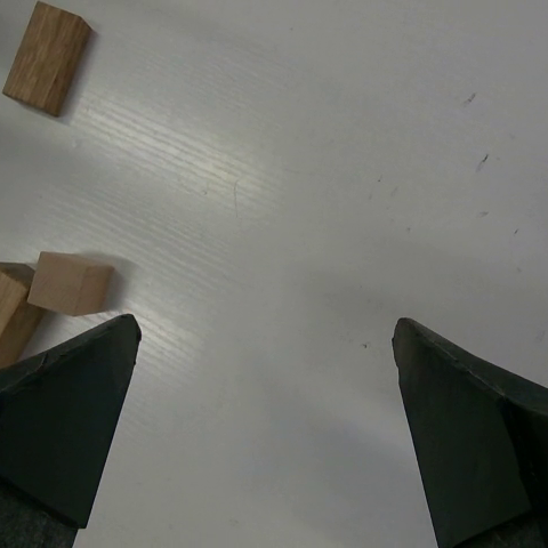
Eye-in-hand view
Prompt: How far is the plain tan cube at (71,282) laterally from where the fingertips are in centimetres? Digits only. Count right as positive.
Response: -10.9

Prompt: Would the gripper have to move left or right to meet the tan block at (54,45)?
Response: left

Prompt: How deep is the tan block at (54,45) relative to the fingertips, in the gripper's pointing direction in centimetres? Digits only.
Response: 18.7

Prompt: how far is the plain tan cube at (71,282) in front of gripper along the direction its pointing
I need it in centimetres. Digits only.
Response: 6.9

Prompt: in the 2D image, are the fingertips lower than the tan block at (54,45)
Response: yes

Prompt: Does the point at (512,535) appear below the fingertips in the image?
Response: yes

